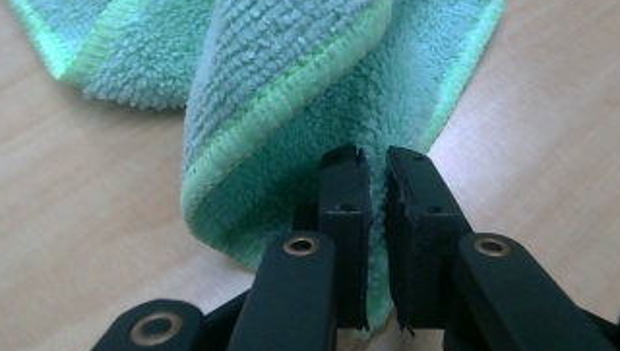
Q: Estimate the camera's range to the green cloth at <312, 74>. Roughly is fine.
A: 8 centimeters
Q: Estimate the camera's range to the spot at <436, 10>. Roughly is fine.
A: 13 centimeters
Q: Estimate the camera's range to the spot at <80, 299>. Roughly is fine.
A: 11 centimeters
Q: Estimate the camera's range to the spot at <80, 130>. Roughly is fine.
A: 13 centimeters
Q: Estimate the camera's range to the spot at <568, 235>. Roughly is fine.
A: 11 centimeters
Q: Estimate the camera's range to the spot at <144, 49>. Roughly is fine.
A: 12 centimeters
